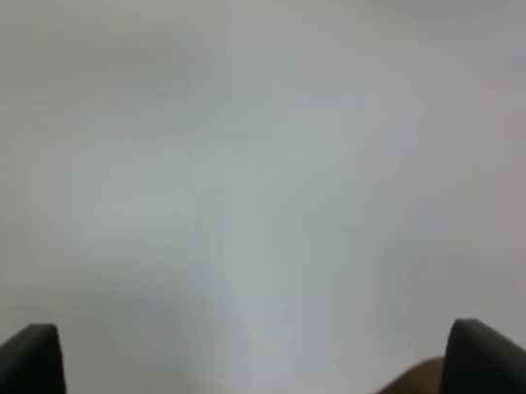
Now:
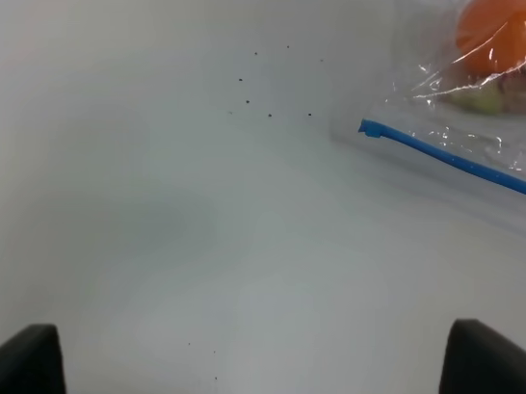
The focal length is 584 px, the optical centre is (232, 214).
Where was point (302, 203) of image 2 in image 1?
[274, 57]
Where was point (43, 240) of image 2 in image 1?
out of view
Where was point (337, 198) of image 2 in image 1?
[316, 46]
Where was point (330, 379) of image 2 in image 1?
[318, 264]
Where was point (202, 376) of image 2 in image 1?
[177, 276]
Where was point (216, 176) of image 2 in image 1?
[168, 31]
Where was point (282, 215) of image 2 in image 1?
[252, 74]
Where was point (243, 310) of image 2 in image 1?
[215, 197]
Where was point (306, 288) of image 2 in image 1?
[286, 163]
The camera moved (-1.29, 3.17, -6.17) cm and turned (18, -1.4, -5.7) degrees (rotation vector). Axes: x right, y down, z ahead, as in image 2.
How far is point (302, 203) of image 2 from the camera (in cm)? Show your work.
Same point in image 1: (274, 57)
Lens distortion: small
Without the rotation = (274, 57) rotated by (-18, 1.4, 5.7) degrees = (293, 249)
Shift in y = 249 - 203 = 46 px
Pixels from centre = 249 - 214 = 35 px
Depth = (focal length * move down - pixels from centre * move ahead) / shift = (584 * 3.17 - 35 * (-6.17)) / 46 = (1851.28 - (-215.95)) / 46 = 2067.23 / 46 = 44.9 cm
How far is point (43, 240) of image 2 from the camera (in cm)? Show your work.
Same point in image 1: out of view, so can't triangulate
Estimated depth: about 42.9 cm
